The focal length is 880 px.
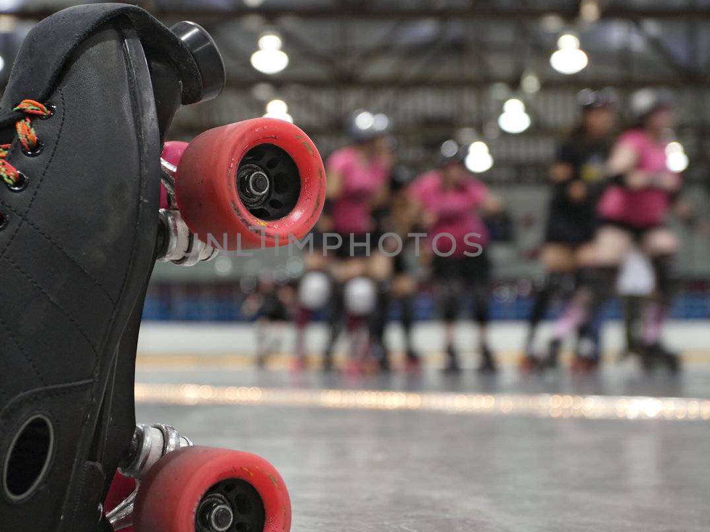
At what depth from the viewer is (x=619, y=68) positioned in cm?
1556

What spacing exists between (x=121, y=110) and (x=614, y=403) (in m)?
2.18

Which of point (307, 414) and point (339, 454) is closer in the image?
point (339, 454)

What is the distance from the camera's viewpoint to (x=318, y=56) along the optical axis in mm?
12496

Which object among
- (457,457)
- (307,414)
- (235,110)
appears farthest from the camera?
(235,110)

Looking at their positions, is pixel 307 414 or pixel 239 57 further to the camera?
pixel 239 57

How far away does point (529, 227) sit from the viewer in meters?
16.4

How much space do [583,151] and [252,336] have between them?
24.4ft

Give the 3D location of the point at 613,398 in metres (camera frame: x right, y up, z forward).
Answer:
(0.79, -0.41, 2.71)

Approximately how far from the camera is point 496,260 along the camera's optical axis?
603 inches

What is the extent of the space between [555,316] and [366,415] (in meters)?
10.5

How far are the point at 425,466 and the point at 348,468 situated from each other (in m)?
0.12

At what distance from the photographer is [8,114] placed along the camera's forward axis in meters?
0.64

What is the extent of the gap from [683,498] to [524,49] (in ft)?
43.3

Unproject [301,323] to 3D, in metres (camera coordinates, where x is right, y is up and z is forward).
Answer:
(-0.42, -0.45, 6.79)

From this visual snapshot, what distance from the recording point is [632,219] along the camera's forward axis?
451 cm

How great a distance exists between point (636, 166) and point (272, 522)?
13.1 feet

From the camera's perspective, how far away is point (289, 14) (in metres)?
8.91

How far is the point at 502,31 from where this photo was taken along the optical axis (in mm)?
15362

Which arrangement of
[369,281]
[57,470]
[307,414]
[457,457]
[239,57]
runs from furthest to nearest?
[239,57] > [369,281] > [307,414] > [457,457] > [57,470]

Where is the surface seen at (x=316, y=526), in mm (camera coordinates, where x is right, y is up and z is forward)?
(-39, -263, 890)

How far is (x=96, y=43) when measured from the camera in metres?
0.65

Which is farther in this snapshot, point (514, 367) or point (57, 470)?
point (514, 367)
